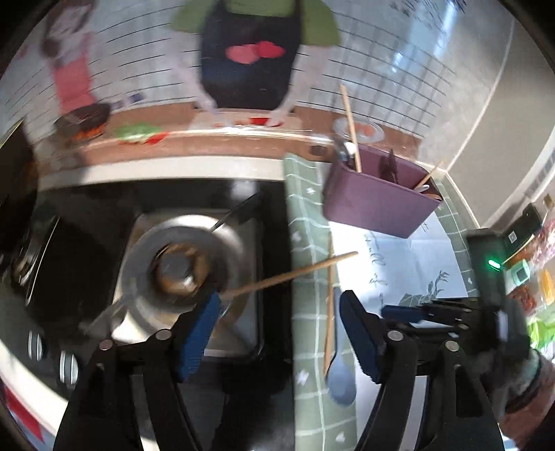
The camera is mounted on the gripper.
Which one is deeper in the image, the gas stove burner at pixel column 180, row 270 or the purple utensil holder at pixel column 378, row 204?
The purple utensil holder is farther.

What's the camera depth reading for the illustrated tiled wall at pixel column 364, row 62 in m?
0.253 m, roughly.

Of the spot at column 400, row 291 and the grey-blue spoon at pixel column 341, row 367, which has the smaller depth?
the grey-blue spoon at pixel column 341, row 367

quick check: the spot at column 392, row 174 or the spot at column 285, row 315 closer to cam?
The spot at column 285, row 315, I think.

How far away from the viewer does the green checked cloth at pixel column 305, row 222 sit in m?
It's about 0.312 m away.

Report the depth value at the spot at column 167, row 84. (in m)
0.270 m or so.

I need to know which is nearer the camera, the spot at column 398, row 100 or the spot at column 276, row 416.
The spot at column 276, row 416, I think.

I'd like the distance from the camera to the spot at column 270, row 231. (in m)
The depth is 0.309 m.

